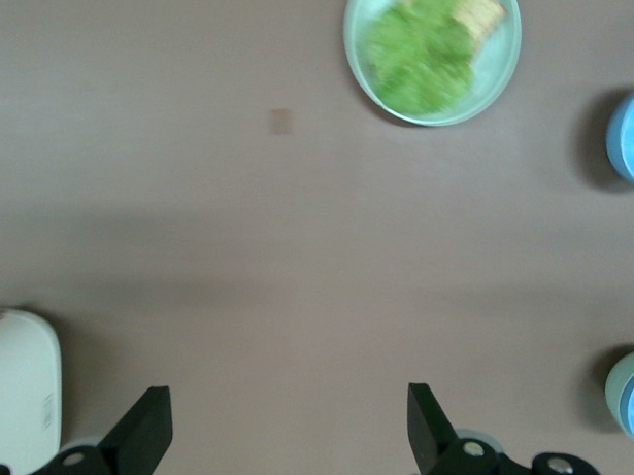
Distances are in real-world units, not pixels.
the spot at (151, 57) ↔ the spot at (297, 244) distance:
27.9 cm
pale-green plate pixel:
(499, 78)
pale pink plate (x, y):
not in the image
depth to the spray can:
no spray can in this image
